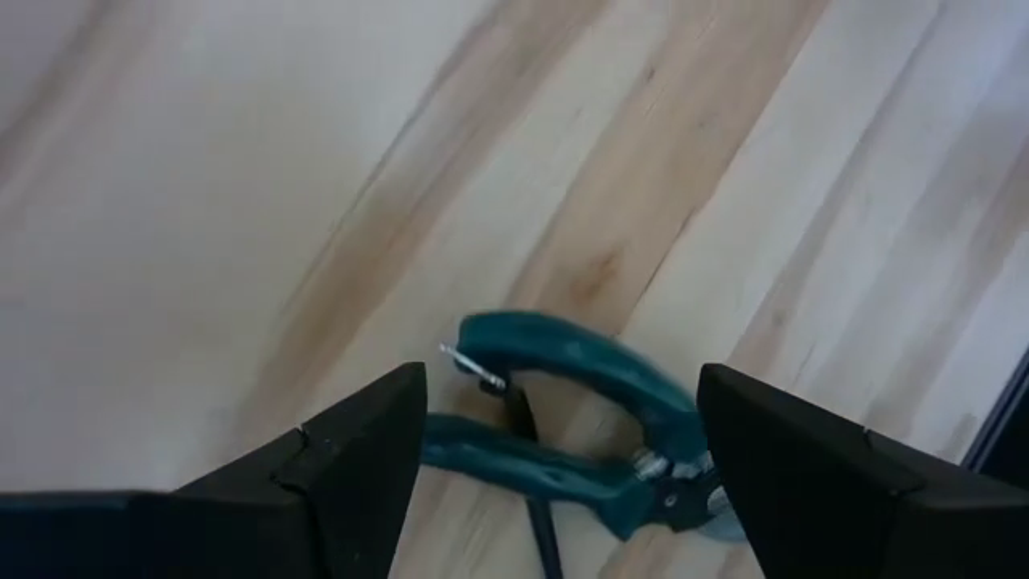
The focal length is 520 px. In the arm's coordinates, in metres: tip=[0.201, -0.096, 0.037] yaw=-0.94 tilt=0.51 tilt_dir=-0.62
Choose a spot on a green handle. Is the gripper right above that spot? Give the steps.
Green handle: at (467, 447)
Where the gripper would land: (505, 349)
Offset right in the image ≈ -0.012 m
Offset up in the image ≈ -0.025 m
Image right, in the arm's axes = (cos(yaw), sin(yaw)) = (cos(-0.94), sin(-0.94)) = (0.590, -0.808)
Image up, in the arm's axes = (-sin(yaw), cos(yaw)) = (0.808, 0.590)
Move = offset right * image right + offset up * image up = -0.012 * (0.590, -0.808) + (-0.025) * (0.808, 0.590) = (-0.027, -0.005) m
Target = tip + move = (0.201, -0.096) + (-0.027, -0.005) = (0.174, -0.101) m
Length of the move = sqrt((-0.027)^2 + (-0.005)^2) = 0.027 m
Lined up (within 0.02 m)? 0.027 >= 0.02, so no
